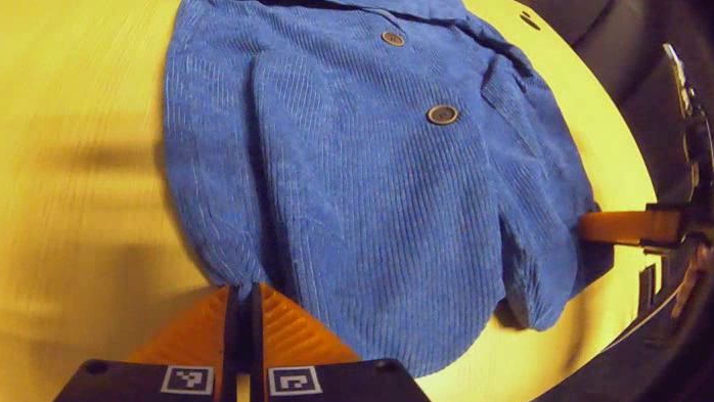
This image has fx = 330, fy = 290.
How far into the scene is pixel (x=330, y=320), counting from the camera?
Around 13.9 centimetres.
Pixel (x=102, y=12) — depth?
Around 17.7 centimetres.
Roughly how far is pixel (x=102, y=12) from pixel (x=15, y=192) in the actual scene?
Around 20.8 centimetres.
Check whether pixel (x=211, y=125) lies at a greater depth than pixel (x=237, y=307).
Yes.
